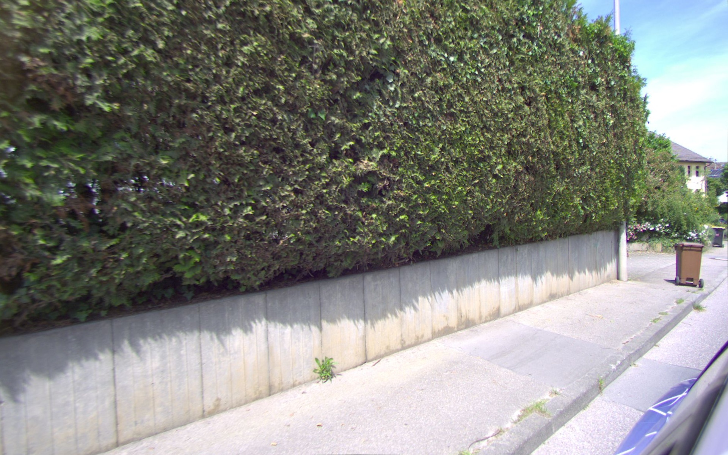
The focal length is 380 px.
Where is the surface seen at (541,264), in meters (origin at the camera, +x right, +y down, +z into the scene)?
(2.86, 0.62, 5.92)

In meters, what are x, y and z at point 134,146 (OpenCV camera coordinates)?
(-1.23, -0.40, 2.06)

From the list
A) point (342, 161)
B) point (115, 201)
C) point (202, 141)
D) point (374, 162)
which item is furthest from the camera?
point (374, 162)

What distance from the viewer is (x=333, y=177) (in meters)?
2.93

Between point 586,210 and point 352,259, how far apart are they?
491 centimetres

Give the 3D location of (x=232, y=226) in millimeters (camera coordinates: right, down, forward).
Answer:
(-848, 25, 2524)

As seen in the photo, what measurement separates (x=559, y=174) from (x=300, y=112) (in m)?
4.39

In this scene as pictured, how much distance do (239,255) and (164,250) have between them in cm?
47

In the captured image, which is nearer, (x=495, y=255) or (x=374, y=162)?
(x=374, y=162)

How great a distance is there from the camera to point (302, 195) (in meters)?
2.76

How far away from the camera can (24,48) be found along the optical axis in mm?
1680

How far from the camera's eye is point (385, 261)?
380 centimetres

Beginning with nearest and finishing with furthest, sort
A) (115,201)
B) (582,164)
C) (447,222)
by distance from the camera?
(115,201)
(447,222)
(582,164)

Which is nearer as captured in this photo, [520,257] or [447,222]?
[447,222]

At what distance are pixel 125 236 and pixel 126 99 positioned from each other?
28.9 inches

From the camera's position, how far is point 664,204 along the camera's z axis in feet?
55.2

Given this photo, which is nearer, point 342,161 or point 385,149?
point 342,161

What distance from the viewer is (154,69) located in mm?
2043

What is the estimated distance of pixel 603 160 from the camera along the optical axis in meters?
6.42

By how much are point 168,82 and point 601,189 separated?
7153 millimetres

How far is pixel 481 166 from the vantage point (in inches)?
166

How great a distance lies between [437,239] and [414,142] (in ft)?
3.79

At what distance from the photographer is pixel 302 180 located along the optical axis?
107 inches
